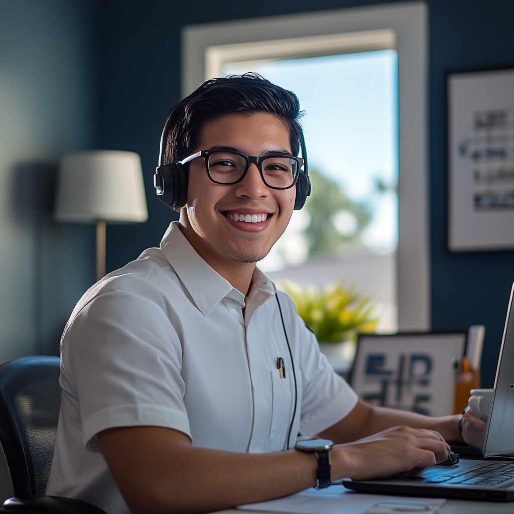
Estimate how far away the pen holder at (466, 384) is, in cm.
196.2
